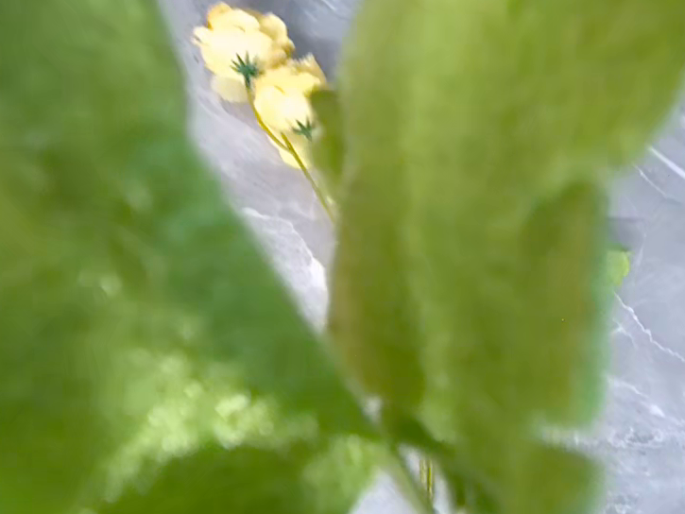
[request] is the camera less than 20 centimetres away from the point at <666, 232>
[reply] no
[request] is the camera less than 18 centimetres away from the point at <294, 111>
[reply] no
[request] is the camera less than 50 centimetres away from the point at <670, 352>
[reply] yes
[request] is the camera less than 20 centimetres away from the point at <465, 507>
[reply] yes
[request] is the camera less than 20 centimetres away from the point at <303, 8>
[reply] no
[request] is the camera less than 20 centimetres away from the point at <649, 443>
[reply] no
